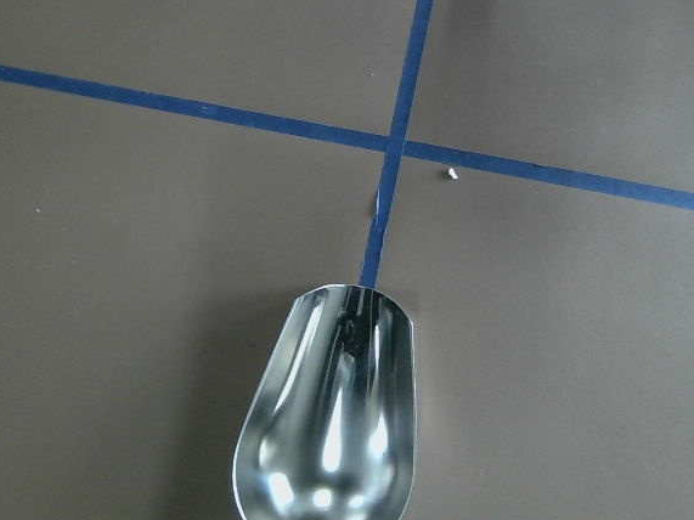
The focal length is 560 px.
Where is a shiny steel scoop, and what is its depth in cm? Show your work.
Position in the image: (325, 456)
Endpoints: (252, 404), (413, 404)
Span in the image = 413 - 252 = 161 px
Real span ≈ 9.1 cm
Depth = focal length · real span / span in the image = 560 · 9.1 / 161 = 31.7 cm
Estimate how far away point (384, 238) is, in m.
0.347
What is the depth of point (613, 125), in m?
0.344
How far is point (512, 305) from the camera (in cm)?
34.1
